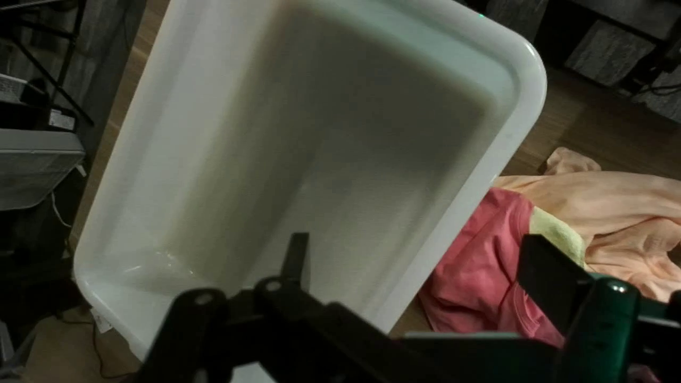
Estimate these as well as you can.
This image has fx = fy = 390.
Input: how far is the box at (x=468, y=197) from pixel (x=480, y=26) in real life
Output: approx. 10.2 centimetres
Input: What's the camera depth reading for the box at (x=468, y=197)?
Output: approx. 23.7 centimetres
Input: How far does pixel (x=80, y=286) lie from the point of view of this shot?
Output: approx. 36.9 centimetres
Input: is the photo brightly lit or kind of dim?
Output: it's kind of dim, with dark areas around the edges.
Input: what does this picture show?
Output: an empty white plastic tub seen from above, with pink and peach cloth beside it on a wood-look surface and dark gripper parts in the foreground.
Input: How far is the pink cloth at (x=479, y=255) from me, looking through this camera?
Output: approx. 52.7 centimetres
